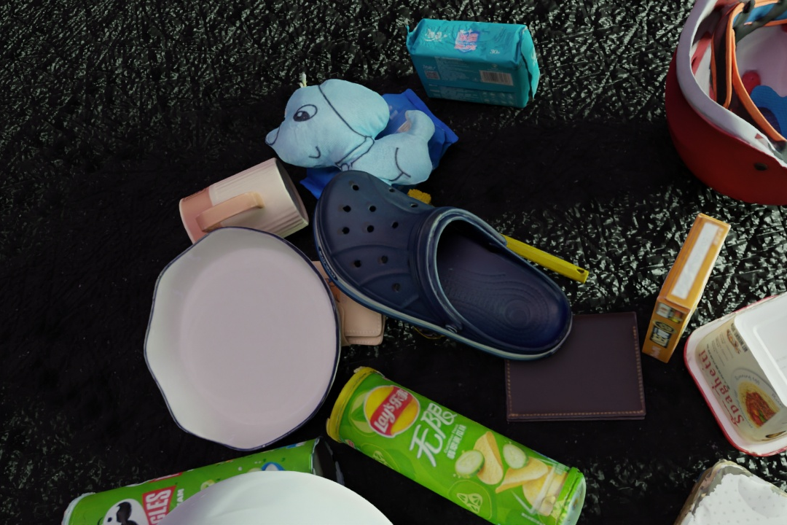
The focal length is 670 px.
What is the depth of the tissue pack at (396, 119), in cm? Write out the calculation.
Edges: (314, 197), (417, 95)
True size: about 15.3 cm
Apparent size = sqrt((417 - 314)^2 + (197 - 95)^2) = 145 px
Distance = focal length * true size / apparent size = 670 * 15.3 / 145 = 70.7 cm
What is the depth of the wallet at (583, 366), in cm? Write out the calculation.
Edges: (505, 369), (641, 369)
True size: about 12.3 cm
Apparent size = 641 - 505 = 136 px
Distance = focal length * true size / apparent size = 670 * 12.3 / 136 = 60.6 cm
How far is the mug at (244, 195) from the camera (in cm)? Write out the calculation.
Edges: (188, 237), (296, 190)
True size: about 12.0 cm
Apparent size = sqrt((296 - 188)^2 + (237 - 190)^2) = 118 px
Distance = focal length * true size / apparent size = 670 * 12.0 / 118 = 68.1 cm
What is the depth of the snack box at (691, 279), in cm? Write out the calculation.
Edges: (718, 220), (649, 355)
True size: about 12.2 cm
Apparent size = sqrt((718 - 649)^2 + (355 - 220)^2) = 152 px
Distance = focal length * true size / apparent size = 670 * 12.2 / 152 = 53.8 cm
